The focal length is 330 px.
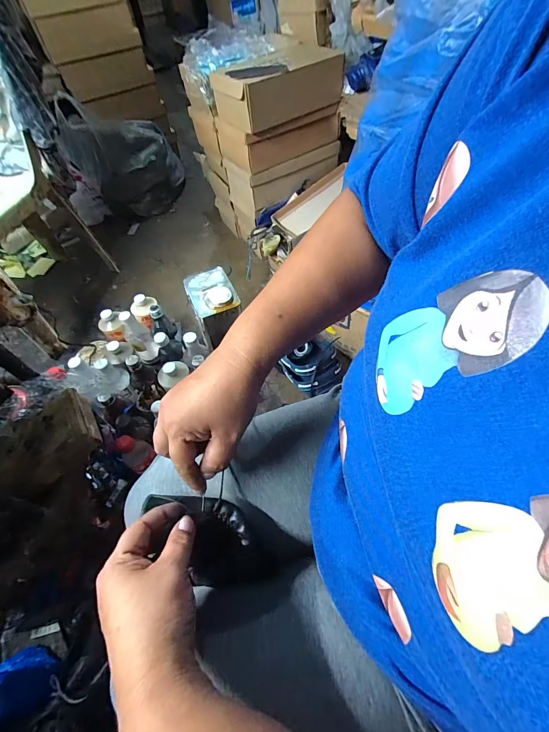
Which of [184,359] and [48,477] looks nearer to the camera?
[48,477]

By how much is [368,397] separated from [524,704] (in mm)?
139

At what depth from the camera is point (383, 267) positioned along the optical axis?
0.955 ft

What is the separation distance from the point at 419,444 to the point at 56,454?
1.625ft

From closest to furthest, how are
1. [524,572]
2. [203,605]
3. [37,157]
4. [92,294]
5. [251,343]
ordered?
[524,572]
[251,343]
[203,605]
[37,157]
[92,294]

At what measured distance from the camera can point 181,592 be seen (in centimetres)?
22.6

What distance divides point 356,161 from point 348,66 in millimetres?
407

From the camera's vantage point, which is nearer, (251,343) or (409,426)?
(409,426)

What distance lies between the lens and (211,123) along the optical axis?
951 millimetres

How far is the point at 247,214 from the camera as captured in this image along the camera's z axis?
1.055m

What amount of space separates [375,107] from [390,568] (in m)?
0.770

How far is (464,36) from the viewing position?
46.7 centimetres

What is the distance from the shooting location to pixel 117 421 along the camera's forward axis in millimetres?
677

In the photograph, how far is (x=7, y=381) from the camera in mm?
628

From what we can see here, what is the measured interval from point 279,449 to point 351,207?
24.3 cm

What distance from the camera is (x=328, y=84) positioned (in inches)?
34.83

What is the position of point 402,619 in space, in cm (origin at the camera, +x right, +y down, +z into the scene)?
(7.5, 15.0, 19.6)

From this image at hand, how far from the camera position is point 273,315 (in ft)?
0.909

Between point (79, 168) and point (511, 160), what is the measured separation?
64.86 inches

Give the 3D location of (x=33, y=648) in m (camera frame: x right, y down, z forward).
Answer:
(-0.440, 0.517, 0.606)

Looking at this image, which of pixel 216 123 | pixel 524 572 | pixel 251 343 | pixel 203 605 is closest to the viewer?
pixel 524 572

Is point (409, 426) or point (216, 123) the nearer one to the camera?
point (409, 426)

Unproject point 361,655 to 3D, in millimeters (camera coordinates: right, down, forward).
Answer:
(67, 223, 254)
